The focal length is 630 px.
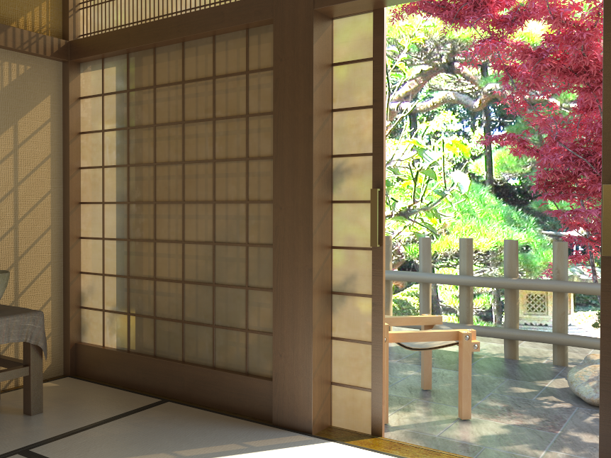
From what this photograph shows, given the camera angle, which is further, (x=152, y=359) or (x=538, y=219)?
(x=538, y=219)

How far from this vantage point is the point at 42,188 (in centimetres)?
430

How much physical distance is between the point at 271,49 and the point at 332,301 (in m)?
1.45

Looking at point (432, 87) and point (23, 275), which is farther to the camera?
point (432, 87)

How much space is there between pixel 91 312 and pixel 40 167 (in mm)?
1071

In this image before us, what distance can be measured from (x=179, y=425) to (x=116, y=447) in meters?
0.40

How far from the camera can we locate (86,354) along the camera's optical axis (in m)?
4.41

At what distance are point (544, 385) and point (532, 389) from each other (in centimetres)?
17

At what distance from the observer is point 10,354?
414 centimetres

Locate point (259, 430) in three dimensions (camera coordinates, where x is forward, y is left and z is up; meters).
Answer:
(3.36, 0.24, -1.07)

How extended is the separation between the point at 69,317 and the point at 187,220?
4.14 feet

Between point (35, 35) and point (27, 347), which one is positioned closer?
point (27, 347)

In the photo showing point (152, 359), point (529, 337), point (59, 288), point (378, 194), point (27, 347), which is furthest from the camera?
point (529, 337)

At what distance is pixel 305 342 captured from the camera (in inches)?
131

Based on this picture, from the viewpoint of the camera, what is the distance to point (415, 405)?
4180 mm

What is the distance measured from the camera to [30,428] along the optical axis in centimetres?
336

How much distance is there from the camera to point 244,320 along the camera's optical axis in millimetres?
3675

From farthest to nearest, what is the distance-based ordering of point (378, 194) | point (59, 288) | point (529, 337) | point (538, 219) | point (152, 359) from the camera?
point (538, 219)
point (529, 337)
point (59, 288)
point (152, 359)
point (378, 194)

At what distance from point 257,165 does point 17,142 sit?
1747 mm

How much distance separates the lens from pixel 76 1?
4.42 m

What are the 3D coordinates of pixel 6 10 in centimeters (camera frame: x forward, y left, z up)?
(405, 196, 143)

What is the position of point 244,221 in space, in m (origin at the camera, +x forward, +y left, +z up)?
(3.66, 0.36, 0.04)

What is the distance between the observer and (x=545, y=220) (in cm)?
864
